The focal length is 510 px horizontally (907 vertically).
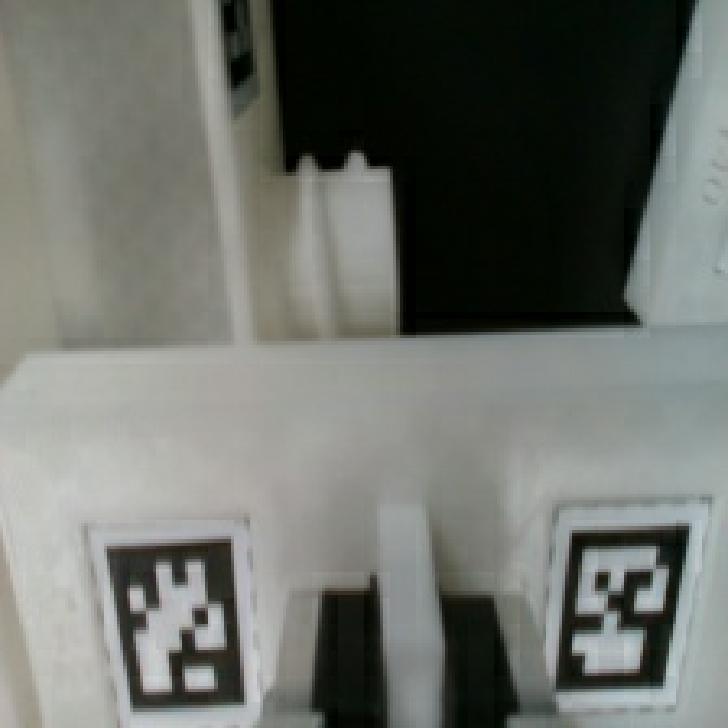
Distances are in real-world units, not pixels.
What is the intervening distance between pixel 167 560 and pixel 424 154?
82 mm

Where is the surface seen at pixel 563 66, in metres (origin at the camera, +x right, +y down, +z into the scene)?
(0.047, -0.039, 0.124)

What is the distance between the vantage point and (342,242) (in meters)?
0.10

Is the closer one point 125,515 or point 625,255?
point 125,515

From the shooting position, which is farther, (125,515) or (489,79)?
(489,79)

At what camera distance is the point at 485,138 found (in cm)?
12.8

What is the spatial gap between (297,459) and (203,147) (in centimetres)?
6.6

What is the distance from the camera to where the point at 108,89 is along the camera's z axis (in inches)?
4.65

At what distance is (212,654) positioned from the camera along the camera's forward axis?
0.266ft

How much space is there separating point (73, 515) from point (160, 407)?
0.055 feet

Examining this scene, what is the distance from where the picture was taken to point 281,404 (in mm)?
72

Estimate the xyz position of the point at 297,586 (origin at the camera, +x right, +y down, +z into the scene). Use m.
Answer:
(-0.011, 0.020, 0.079)

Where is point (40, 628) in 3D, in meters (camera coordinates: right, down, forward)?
(-0.050, 0.023, 0.078)

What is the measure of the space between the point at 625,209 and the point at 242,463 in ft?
0.35

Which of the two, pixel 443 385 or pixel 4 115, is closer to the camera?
pixel 443 385

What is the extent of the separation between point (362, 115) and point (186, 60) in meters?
0.04

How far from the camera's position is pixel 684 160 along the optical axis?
0.12 m

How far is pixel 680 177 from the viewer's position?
117 millimetres

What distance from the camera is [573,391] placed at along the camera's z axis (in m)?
0.07

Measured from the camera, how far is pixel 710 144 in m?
0.12

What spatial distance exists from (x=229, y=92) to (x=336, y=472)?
0.04 metres
